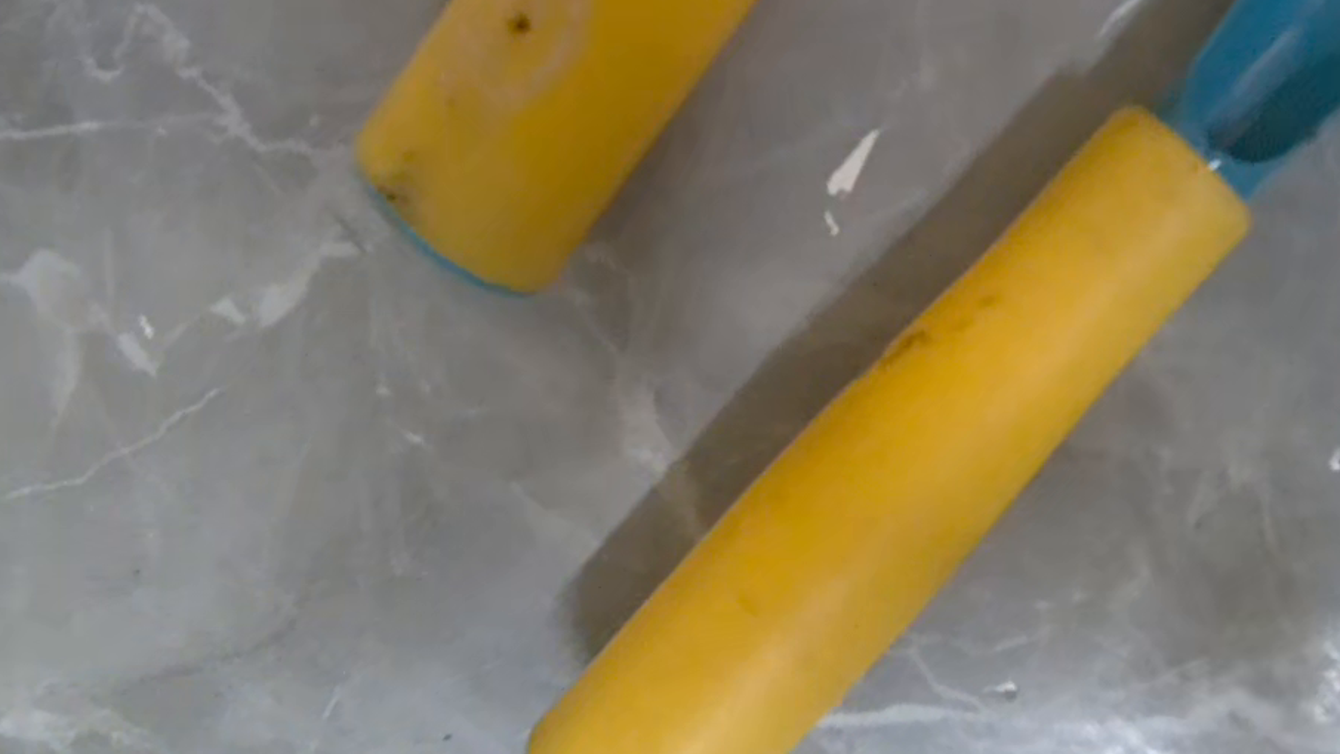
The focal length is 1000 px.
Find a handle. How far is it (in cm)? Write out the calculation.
Position in the image: (852, 531)
Endpoints: (807, 431), (955, 569)
Size in the image = sqrt((955 - 807)^2 + (569 - 431)^2) = 202 px
Actual size ≈ 2.1 cm
Depth = focal length * actual size / size in the image = 1000 * 2.1 / 202 = 10.4 cm
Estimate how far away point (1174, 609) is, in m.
0.121
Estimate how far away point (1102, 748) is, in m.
0.127
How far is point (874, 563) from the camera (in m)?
0.108
